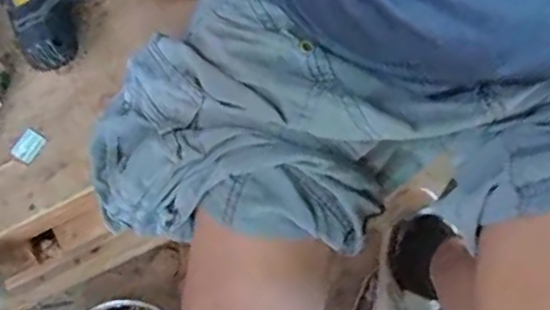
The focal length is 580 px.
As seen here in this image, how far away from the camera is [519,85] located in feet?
1.221

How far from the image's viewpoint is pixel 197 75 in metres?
0.438

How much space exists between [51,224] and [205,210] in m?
0.211

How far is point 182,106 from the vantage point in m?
0.447

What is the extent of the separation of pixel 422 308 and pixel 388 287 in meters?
0.045

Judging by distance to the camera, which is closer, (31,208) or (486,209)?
(486,209)

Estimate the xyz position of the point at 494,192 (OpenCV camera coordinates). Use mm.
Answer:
(137, 23, 376)

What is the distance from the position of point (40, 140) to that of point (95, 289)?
0.310m

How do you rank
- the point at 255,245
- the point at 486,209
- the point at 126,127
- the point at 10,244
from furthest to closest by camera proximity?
the point at 10,244 → the point at 126,127 → the point at 255,245 → the point at 486,209

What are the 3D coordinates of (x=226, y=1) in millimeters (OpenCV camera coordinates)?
(-37, -114, 425)

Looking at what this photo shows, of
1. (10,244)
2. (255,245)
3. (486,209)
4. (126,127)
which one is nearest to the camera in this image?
(486,209)

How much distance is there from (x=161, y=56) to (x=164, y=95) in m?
0.034

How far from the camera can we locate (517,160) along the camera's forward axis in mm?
363

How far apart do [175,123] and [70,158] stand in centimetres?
12.7

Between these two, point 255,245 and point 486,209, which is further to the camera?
point 255,245

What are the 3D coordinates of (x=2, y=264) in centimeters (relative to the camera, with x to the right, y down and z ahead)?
(-26.9, 10.7, 54.7)

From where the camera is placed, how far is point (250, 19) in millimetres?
418

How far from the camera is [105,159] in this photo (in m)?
0.487

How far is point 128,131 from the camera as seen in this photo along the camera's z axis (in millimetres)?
487

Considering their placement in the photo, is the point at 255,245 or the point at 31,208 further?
the point at 31,208

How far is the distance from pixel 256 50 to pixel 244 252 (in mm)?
148

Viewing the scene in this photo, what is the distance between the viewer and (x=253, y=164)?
16.23 inches

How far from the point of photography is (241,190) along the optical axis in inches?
16.36
